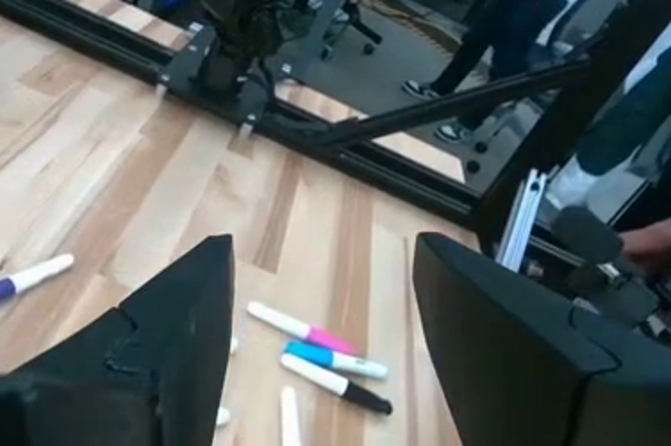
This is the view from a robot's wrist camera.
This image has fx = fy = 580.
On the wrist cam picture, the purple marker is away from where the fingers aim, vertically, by 15.1cm down.
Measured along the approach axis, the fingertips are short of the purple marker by 24.6cm.
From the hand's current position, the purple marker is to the left.
